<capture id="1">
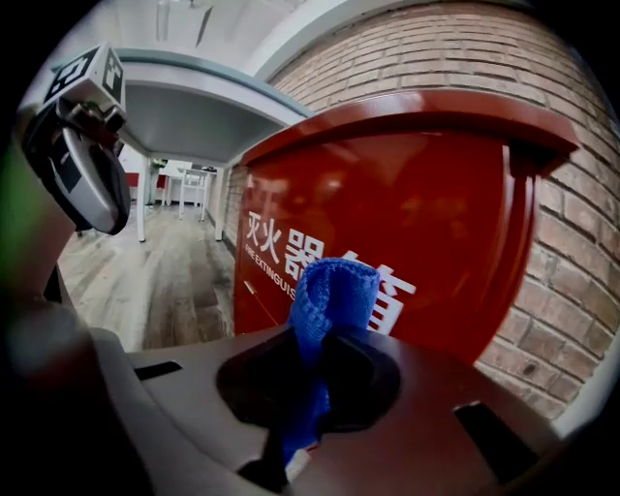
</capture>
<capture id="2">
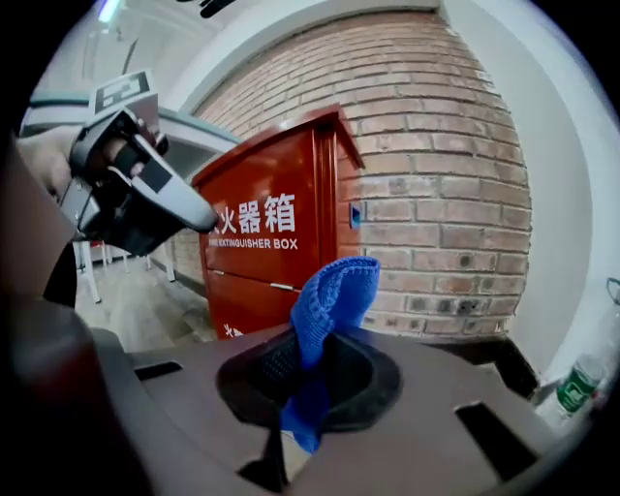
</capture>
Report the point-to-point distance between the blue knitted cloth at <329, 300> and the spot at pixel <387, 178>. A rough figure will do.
About 352 millimetres
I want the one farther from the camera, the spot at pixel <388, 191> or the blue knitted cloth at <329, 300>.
The spot at pixel <388, 191>
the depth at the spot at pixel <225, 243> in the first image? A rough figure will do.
About 1207 millimetres
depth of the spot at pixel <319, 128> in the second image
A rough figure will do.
About 141 millimetres
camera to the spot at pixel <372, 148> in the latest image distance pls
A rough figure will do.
About 320 millimetres
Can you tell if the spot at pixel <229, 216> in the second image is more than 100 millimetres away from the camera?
Yes
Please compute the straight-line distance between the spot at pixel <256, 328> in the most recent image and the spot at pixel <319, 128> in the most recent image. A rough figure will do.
About 324 millimetres
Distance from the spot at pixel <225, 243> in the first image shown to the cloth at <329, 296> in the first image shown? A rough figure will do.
About 1371 millimetres
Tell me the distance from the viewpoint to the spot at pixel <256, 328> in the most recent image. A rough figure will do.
About 243 millimetres
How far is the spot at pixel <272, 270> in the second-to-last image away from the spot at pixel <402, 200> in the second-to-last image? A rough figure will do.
About 139 millimetres
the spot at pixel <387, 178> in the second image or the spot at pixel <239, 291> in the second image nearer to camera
The spot at pixel <239, 291> in the second image
